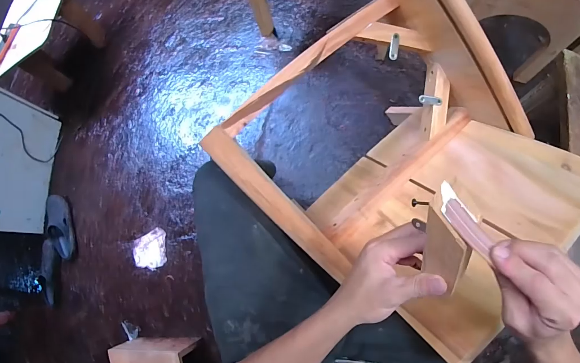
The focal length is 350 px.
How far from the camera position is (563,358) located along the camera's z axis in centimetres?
22.2

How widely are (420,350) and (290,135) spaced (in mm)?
834

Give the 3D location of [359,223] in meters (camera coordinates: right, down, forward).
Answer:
(0.133, 0.081, 0.650)

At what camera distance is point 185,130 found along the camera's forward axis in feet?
4.104

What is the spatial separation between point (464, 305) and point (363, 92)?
89.7 centimetres

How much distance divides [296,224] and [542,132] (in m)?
1.064

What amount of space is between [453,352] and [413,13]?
23.14 inches

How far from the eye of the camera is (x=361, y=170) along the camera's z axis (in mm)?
799

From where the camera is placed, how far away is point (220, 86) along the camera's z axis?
1261mm

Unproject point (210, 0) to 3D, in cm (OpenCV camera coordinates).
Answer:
(-41.0, -81.7, 141.2)

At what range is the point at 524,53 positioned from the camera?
1180 millimetres

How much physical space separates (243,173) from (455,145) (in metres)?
0.445

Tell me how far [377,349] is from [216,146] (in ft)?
1.198

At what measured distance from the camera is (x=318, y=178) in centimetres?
112.1

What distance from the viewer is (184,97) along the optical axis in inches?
50.51

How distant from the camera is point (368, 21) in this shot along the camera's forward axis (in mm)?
595

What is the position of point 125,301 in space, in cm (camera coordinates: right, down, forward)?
(-66.9, 42.2, 118.8)

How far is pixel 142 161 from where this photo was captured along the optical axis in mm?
1277
